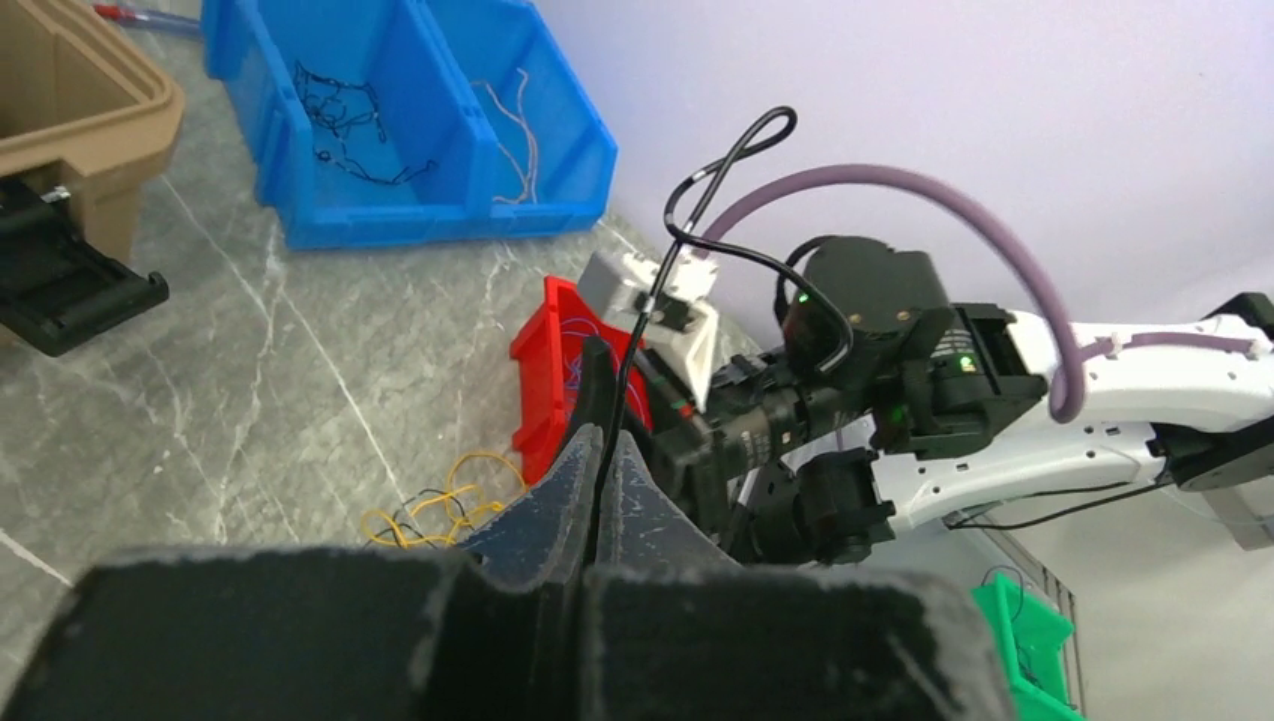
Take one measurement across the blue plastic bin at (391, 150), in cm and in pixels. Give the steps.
True size ≈ 31.7 cm
Edges: (239, 124), (603, 124)
Apparent size = 603 - 239 = 364 px
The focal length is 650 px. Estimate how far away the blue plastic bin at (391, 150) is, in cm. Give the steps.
Depth = focal length * true size / apparent size = 650 * 31.7 / 364 = 56.6 cm
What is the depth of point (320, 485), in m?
0.436
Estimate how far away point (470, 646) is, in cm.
4.1
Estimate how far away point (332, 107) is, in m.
0.599
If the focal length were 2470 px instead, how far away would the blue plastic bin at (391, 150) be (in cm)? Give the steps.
Depth = focal length * true size / apparent size = 2470 * 31.7 / 364 = 215.1 cm
